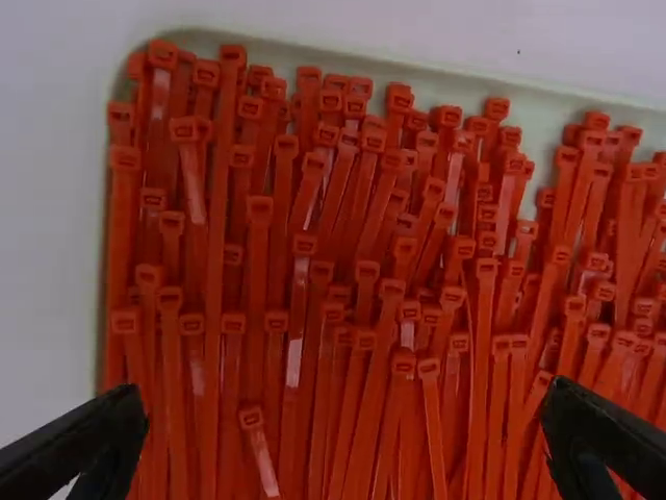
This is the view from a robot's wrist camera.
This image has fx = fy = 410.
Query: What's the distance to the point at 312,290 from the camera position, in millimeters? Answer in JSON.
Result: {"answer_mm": 160}
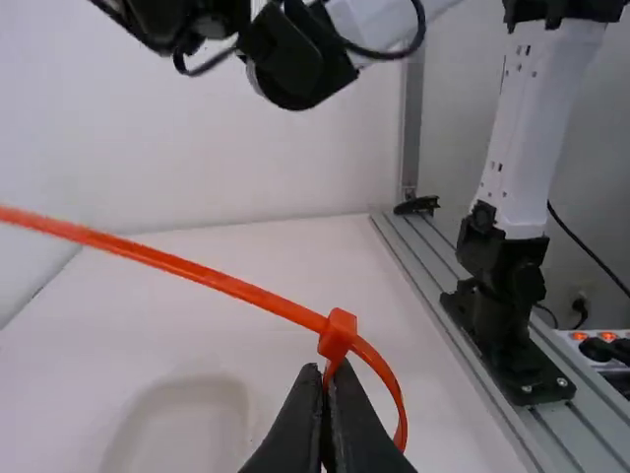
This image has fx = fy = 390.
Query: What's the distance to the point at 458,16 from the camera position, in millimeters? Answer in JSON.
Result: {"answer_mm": 784}
